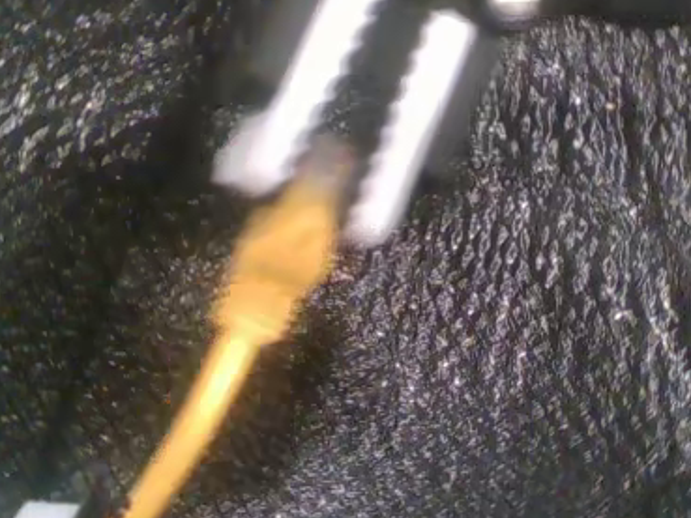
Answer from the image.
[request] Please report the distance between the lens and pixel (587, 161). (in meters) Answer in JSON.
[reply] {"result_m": 0.498}
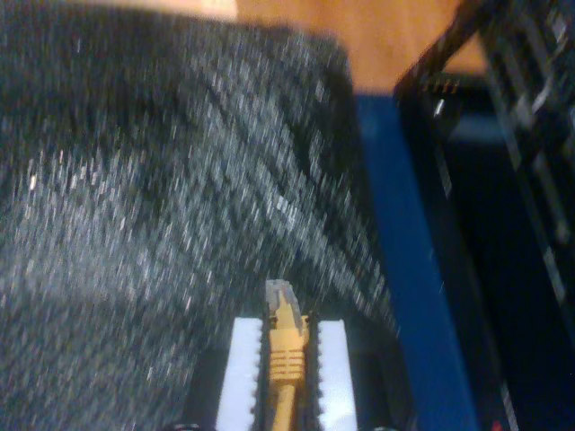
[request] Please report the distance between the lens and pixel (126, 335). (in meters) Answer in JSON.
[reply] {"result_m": 0.366}
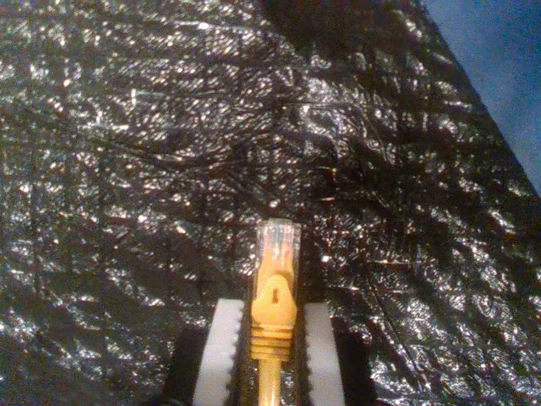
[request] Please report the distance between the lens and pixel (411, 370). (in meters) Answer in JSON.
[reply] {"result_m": 0.159}
